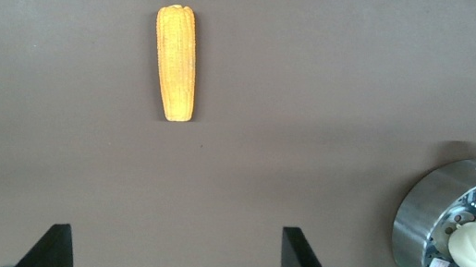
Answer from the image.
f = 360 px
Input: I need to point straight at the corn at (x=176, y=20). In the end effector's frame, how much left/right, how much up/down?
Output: left 22 mm, up 133 mm
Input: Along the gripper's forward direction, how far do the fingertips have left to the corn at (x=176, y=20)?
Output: 314 mm
